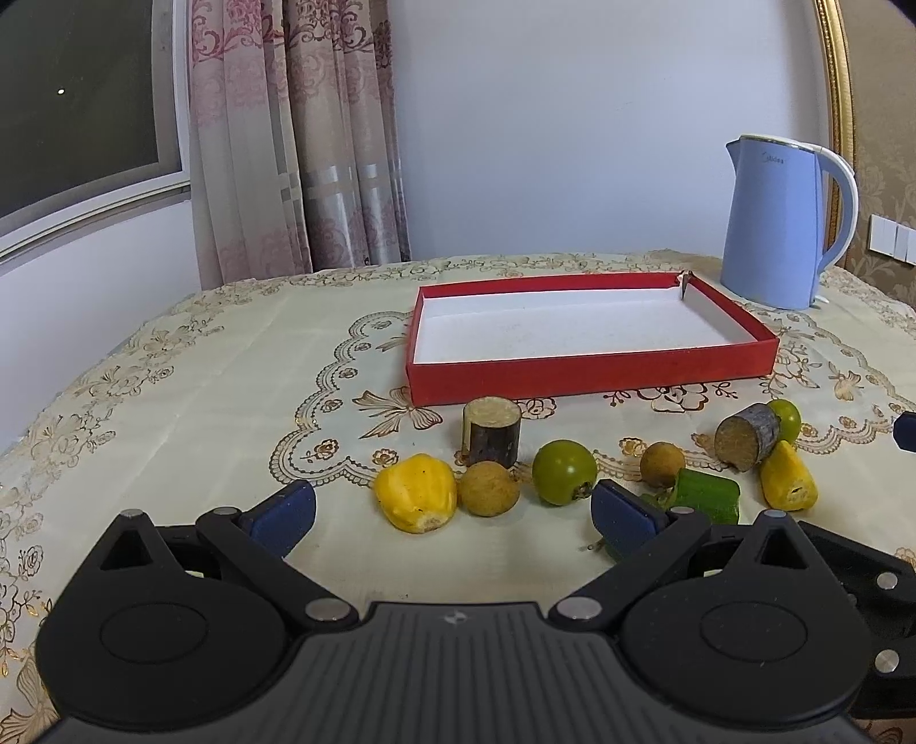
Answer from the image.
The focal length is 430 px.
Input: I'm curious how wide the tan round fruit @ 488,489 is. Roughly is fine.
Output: about 3 centimeters
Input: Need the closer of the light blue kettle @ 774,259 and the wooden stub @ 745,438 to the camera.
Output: the wooden stub
